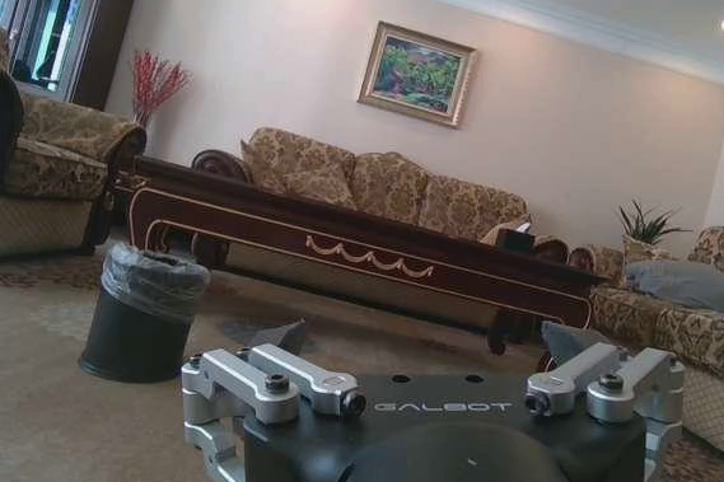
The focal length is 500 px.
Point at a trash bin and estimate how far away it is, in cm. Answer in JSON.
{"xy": [150, 293], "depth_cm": 111.6}
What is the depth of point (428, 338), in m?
2.454
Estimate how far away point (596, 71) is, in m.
3.991
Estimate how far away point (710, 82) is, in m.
4.082
